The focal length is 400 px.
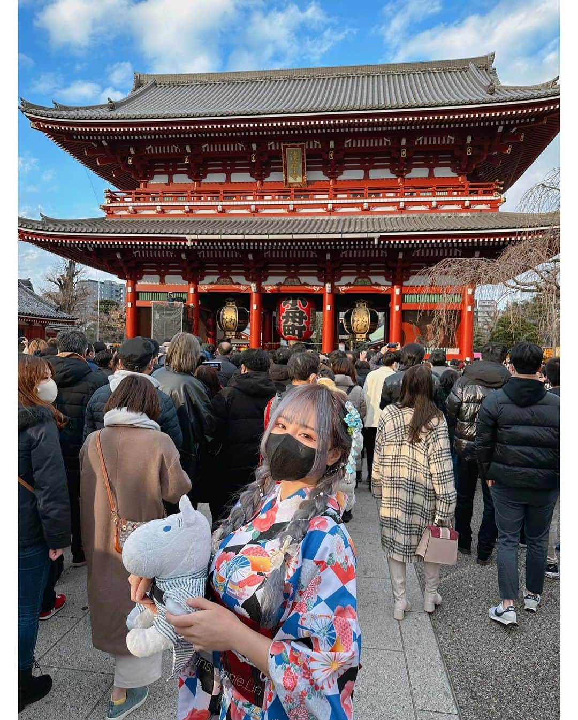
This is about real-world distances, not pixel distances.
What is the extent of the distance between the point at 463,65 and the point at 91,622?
20683mm

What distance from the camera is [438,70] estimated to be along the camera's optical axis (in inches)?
631

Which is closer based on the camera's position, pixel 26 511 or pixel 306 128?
pixel 26 511

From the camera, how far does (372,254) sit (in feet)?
39.1

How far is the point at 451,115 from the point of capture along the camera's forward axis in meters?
10.5

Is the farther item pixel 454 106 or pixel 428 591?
pixel 454 106

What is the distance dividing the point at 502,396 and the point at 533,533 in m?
1.14

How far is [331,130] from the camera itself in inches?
450

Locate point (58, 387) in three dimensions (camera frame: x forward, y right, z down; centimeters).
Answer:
(367, -209, 25)

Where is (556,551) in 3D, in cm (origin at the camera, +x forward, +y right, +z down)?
(445, 295, 211)

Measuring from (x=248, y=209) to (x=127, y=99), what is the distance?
8.02 metres

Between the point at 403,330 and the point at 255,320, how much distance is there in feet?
14.8

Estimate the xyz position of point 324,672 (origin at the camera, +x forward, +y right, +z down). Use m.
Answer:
(1.10, 0.10, 0.85)

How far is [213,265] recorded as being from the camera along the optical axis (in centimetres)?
1299

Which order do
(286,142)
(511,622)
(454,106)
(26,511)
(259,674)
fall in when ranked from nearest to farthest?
(259,674) < (26,511) < (511,622) < (454,106) < (286,142)

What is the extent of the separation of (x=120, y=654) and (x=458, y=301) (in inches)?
437

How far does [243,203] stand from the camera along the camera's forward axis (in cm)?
1259

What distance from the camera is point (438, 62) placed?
1611 cm

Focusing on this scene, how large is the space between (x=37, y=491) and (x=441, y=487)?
2700mm

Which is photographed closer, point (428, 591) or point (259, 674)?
point (259, 674)

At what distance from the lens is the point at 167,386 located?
352cm

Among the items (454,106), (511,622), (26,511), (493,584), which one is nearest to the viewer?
(26,511)

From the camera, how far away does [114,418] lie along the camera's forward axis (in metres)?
2.29
